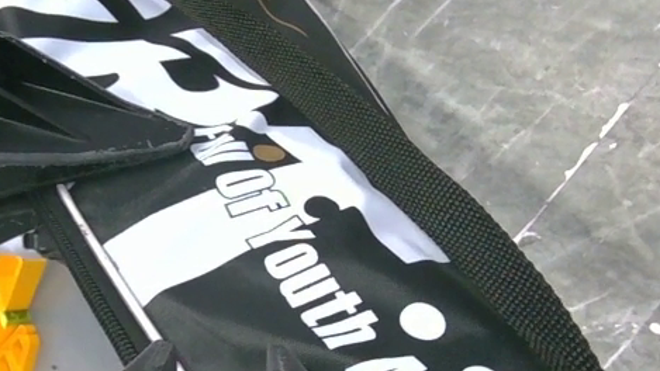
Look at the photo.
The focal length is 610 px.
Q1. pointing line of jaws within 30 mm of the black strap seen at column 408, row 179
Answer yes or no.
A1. No.

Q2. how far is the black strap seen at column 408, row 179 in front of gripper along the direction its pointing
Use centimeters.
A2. Roughly 7.2 cm.

